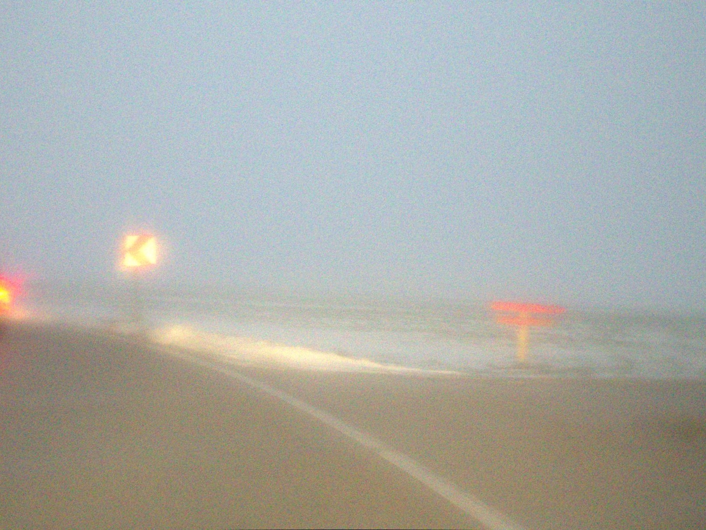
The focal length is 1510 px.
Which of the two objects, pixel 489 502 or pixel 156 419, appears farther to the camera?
pixel 156 419

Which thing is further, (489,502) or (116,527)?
(489,502)

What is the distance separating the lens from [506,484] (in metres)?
9.76

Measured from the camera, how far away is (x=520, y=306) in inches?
878

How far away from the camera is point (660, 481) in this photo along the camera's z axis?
9898mm

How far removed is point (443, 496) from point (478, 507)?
476 mm

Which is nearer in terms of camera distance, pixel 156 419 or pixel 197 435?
pixel 197 435

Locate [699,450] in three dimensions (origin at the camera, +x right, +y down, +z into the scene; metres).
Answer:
(2.64, 1.40, 11.54)

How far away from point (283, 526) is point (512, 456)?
3.03m

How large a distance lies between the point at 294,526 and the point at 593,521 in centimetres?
169

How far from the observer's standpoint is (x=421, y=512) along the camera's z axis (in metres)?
8.83

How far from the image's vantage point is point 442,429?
12.5m

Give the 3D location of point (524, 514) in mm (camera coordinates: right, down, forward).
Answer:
(999, 1438, 8802)

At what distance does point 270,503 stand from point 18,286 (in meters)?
13.2

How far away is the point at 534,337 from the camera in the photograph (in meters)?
22.2

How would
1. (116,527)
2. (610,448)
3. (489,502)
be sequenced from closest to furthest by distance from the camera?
(116,527) < (489,502) < (610,448)

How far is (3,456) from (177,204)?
45.7 feet

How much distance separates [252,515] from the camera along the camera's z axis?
880 centimetres

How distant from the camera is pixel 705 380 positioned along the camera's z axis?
19.4 m

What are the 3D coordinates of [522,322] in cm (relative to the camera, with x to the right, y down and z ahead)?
(247, 82, 2210)

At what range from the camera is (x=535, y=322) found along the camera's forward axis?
22.2 metres

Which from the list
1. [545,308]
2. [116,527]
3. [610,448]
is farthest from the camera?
[545,308]

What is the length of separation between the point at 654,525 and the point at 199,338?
42.8ft
